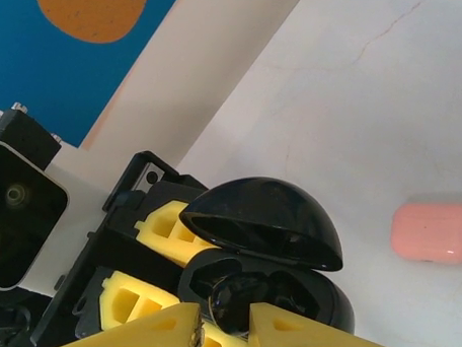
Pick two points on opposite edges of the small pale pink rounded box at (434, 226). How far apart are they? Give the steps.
Actual size ≈ 4.2 cm
Edges: (433, 260), (435, 204)
Size in the image = √((435 − 433)² + (260 − 204)²) = 56 px
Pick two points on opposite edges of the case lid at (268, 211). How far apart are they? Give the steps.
Actual size ≈ 2.1 cm
Edges: (257, 255), (276, 180)
Size in the image = √((276 − 257)² + (255 − 180)²) = 77 px
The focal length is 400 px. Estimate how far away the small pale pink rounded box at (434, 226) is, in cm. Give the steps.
Depth = focal length × actual size ÷ size in the image = 400 × 4.2 ÷ 56 = 30.0 cm
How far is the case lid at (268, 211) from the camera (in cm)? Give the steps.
Depth = focal length × actual size ÷ size in the image = 400 × 2.1 ÷ 77 = 10.9 cm
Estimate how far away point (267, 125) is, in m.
0.513
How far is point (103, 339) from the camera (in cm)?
7.2
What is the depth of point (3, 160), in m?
0.139
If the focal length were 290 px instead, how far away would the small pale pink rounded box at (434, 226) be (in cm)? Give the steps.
Depth = focal length × actual size ÷ size in the image = 290 × 4.2 ÷ 56 = 21.8 cm
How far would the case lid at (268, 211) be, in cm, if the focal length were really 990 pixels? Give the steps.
Depth = focal length × actual size ÷ size in the image = 990 × 2.1 ÷ 77 = 27.0 cm
